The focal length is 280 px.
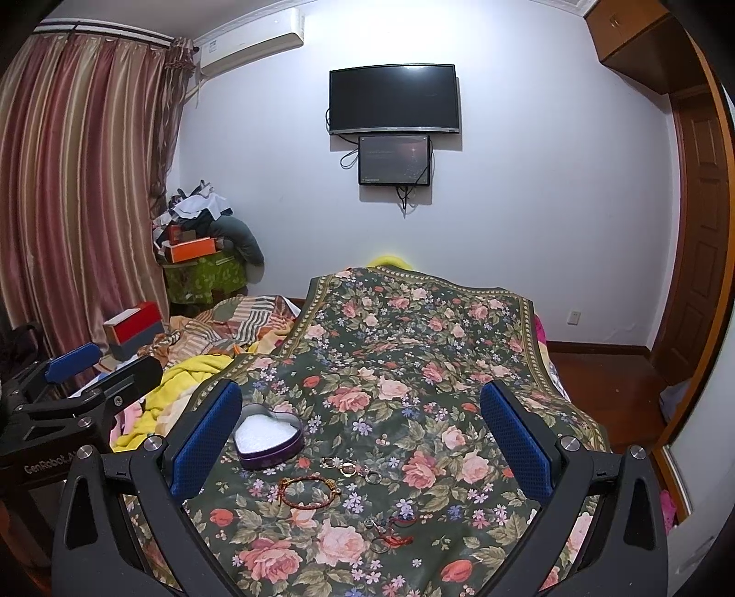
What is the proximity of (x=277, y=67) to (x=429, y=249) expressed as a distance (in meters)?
1.617

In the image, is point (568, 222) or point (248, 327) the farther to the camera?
point (568, 222)

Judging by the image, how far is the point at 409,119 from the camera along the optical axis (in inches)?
50.33

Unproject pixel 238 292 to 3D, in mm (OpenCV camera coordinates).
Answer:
(-850, -79, 1899)

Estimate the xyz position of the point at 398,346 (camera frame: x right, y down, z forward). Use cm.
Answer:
(9.1, 9.8, 63.6)

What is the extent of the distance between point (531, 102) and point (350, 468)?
1857mm

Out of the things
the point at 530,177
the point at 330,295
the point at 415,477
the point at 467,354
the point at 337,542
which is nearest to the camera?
the point at 337,542

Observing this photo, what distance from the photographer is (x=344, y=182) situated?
1.563m

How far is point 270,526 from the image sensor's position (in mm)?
229

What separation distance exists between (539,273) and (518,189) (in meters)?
0.516

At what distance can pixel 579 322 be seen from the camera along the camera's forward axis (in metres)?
1.462

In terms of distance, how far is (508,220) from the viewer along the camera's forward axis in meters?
1.394

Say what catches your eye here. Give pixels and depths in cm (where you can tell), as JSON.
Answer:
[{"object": "floral cloth", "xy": [413, 340]}, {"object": "red cord bracelet", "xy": [308, 492]}, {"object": "purple heart-shaped tin", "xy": [268, 438], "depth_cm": 33.6}]

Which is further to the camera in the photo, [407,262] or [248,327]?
[407,262]

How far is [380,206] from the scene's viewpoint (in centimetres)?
156.6

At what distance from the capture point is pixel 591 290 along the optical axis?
4.487 ft

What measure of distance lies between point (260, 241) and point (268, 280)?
0.279 meters

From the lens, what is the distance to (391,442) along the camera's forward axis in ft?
1.149
